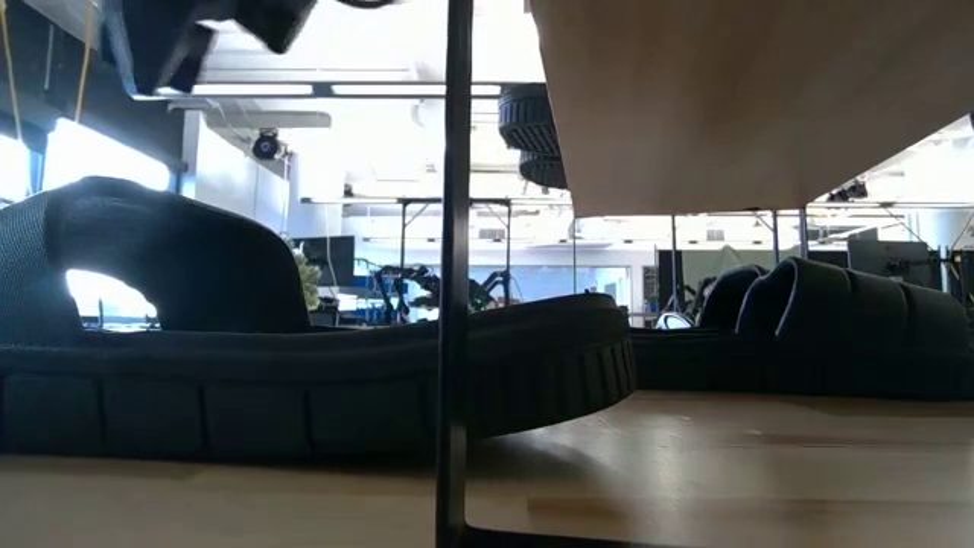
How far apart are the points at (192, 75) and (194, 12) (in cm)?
8.8
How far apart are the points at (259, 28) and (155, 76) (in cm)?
10.2
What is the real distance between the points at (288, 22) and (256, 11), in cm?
2.3
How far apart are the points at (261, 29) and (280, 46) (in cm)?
1.6
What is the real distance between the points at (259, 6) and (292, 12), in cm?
2.4
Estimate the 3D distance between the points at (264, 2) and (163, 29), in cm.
7.8
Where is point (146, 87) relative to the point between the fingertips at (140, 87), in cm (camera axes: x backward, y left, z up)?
0.2, -0.5, -0.1
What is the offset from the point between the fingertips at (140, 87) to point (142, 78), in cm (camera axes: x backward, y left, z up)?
0.4, -0.3, 0.4
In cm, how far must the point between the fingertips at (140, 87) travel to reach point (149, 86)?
0.6
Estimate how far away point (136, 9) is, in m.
0.271
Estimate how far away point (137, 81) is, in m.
0.271
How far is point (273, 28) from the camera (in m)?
0.349
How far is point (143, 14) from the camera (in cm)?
27.4
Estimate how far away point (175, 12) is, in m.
0.283
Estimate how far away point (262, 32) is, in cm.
35.5
